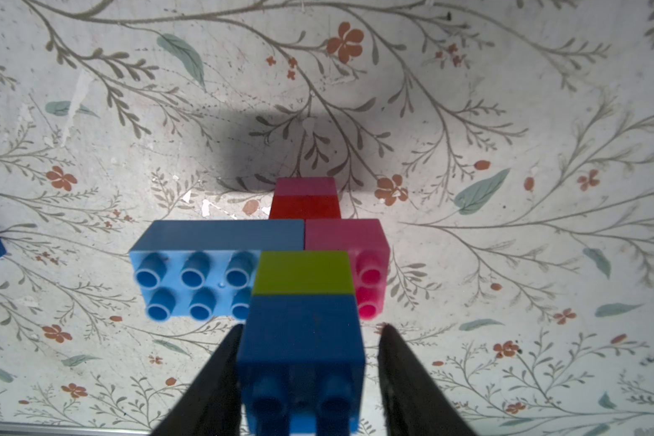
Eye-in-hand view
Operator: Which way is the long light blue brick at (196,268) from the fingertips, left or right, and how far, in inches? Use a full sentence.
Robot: Measured left/right from the fingertips, the long light blue brick at (196,268) sits 1.7 inches left.
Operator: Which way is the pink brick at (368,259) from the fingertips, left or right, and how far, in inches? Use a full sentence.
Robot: Measured left/right from the fingertips, the pink brick at (368,259) sits 0.7 inches right.
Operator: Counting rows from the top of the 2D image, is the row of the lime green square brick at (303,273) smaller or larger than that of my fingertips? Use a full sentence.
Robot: The row number is smaller for the lime green square brick at (303,273).
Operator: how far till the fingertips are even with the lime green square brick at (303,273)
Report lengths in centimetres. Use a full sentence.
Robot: The remaining forward travel before the fingers are even with the lime green square brick at (303,273) is 0.6 centimetres.
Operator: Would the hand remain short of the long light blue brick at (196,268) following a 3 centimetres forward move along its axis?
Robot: No.
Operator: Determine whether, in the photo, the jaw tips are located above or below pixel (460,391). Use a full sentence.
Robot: In the photo, the jaw tips are above pixel (460,391).
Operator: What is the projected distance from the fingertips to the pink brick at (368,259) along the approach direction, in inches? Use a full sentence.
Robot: For the fingertips to be even with the pink brick at (368,259), the arm must advance 0.7 inches.
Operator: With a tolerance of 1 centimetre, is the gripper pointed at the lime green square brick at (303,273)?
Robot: No.
